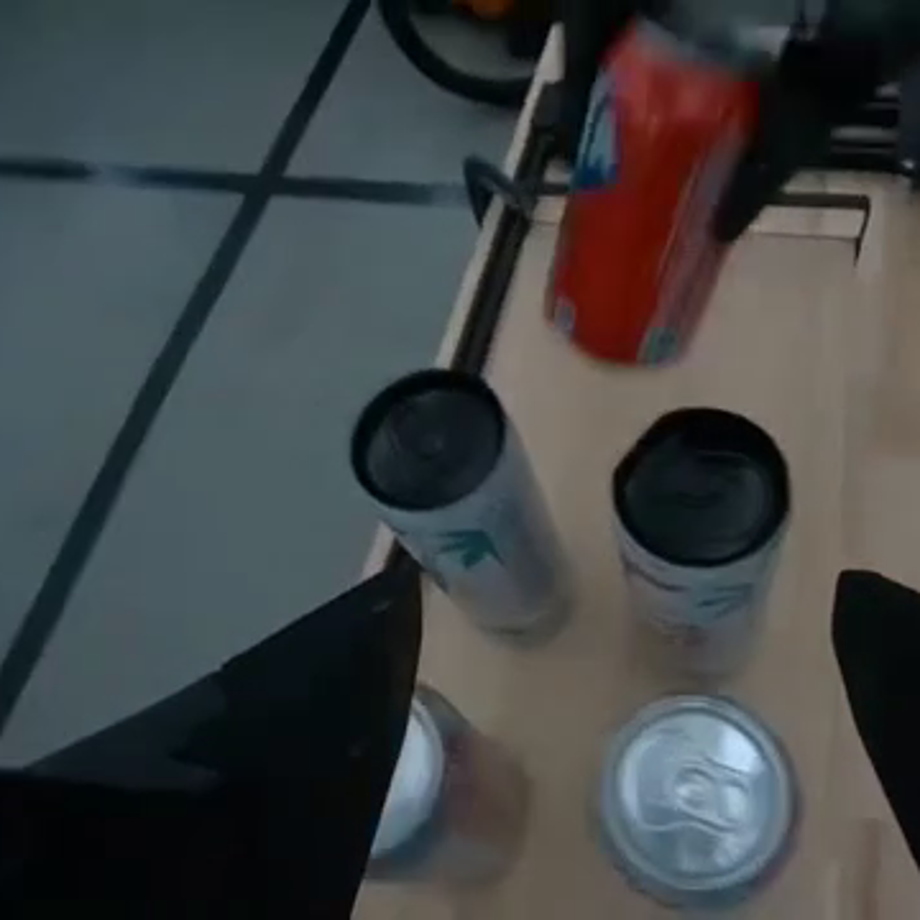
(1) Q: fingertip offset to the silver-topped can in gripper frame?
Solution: 2.9 centimetres right, then 11.6 centimetres down, then 9.8 centimetres forward
